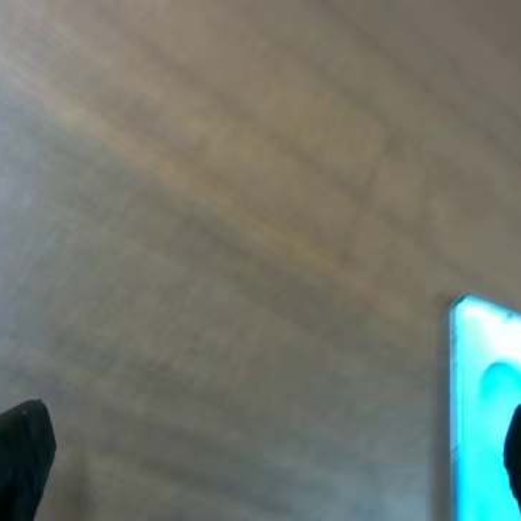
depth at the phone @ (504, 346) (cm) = 23.0
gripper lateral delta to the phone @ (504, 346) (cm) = 10.7 to the right
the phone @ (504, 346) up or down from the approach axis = down
